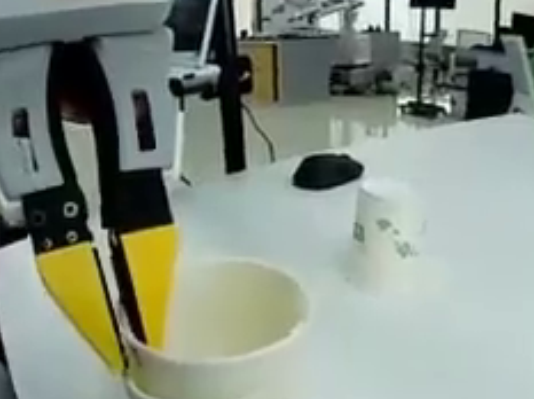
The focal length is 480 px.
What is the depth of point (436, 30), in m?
4.74
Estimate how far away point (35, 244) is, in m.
0.15
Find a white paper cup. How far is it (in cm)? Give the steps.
Pixel: (390, 216)
Edge pixels: (354, 233), (422, 233)
Span in pixels = 422 − 354 = 68 px
Physical span ≈ 5.7 cm
Distance = focal length × physical span ÷ span in pixels = 480 × 5.7 ÷ 68 = 40.2 cm
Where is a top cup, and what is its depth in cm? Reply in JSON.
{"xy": [239, 313], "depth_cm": 20.7}
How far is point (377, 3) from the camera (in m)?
5.46
